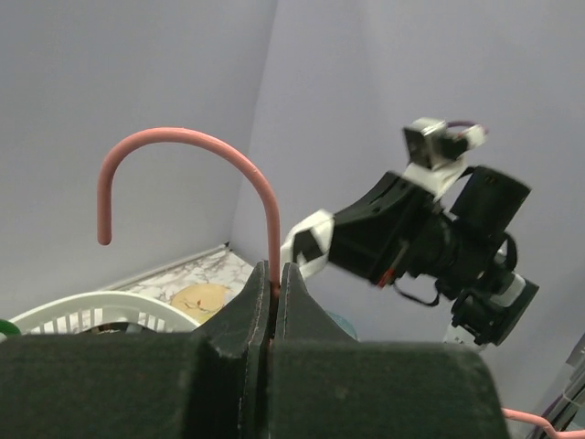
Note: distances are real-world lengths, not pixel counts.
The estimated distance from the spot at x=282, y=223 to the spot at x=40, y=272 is sixty-six centimetres.
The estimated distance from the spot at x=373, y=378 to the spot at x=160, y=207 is one hundred five centimetres.
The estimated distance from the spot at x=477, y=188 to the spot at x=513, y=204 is four centimetres.
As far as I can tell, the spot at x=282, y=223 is one hundred seventeen centimetres from the camera.
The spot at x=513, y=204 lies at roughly thirty-five centimetres from the camera.
